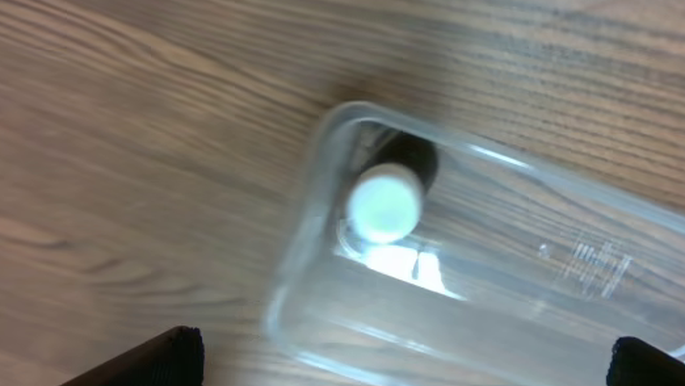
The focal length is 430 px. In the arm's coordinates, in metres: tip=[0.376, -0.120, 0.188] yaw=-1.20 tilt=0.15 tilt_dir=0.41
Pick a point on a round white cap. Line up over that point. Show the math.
Round white cap: at (383, 208)
Where the gripper would land: (403, 224)
Error right in the picture ≈ -0.007 m
Error up in the picture ≈ 0.006 m
Picture right, in the arm's axes = (cos(yaw), sin(yaw)) = (cos(-1.20), sin(-1.20)) = (0.362, -0.932)
Picture up, in the arm's axes = (-sin(yaw), cos(yaw)) = (0.932, 0.362)
Move = error right × picture right + error up × picture up = -0.007 × (0.362, -0.932) + 0.006 × (0.932, 0.362) = (0.003, 0.009) m
Target = tip + move = (0.376, -0.120) + (0.003, 0.009) = (0.379, -0.111) m
Length of the move = √(0.003² + 0.009²) = 0.009 m
Already lined up (within 0.02 m)? 0.009 < 0.02, so yes
